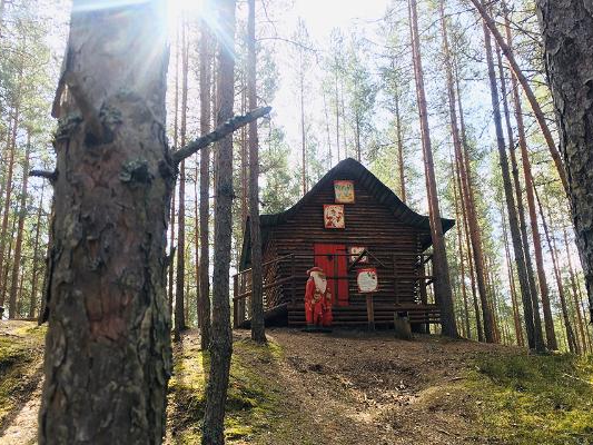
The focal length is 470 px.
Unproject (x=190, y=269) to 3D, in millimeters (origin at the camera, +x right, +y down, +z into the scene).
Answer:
(-8009, 3584, 35414)

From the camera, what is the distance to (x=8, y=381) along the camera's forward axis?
800 cm

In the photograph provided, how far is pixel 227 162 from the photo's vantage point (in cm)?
779

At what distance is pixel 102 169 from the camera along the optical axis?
173 cm

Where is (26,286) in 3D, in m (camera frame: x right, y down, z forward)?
(-19.77, 4.68, 34.26)

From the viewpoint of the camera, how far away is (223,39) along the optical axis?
26.3 ft

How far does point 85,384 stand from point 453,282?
37.6 meters

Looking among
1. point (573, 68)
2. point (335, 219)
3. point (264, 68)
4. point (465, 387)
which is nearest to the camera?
point (573, 68)

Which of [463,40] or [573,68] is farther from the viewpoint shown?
[463,40]

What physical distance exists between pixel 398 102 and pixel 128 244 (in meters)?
24.1

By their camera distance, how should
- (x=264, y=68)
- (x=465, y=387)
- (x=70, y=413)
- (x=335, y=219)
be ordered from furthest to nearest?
(x=264, y=68), (x=335, y=219), (x=465, y=387), (x=70, y=413)

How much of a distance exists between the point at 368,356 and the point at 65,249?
9688 millimetres

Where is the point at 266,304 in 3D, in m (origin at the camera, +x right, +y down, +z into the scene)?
(-1.30, 3.54, 20.18)

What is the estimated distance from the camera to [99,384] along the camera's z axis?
1528 millimetres

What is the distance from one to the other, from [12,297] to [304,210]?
12894 millimetres

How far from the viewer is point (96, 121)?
1701 mm

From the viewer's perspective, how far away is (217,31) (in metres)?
8.07

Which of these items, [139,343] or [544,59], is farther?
[544,59]

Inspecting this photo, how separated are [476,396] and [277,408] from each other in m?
3.16

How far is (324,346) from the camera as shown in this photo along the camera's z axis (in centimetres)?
1152

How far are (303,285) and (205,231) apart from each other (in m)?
5.25

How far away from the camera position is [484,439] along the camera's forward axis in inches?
231

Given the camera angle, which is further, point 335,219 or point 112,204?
point 335,219
